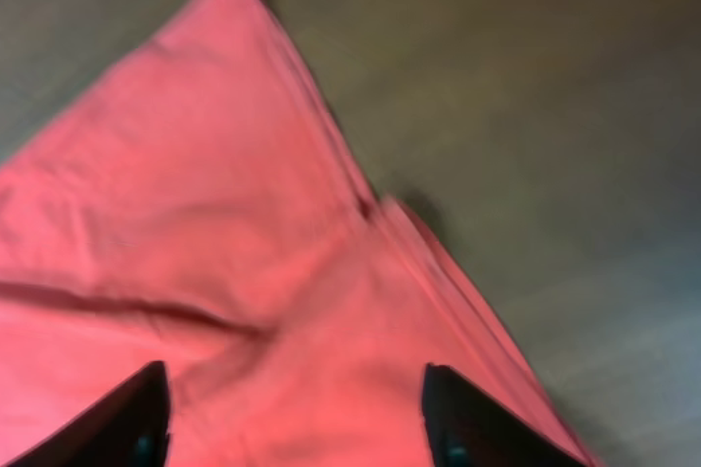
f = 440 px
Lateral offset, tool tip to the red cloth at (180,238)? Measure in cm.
left: 7.6 cm
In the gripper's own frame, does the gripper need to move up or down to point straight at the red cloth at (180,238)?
down
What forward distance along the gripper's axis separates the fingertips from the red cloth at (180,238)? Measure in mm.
approximately 161 mm
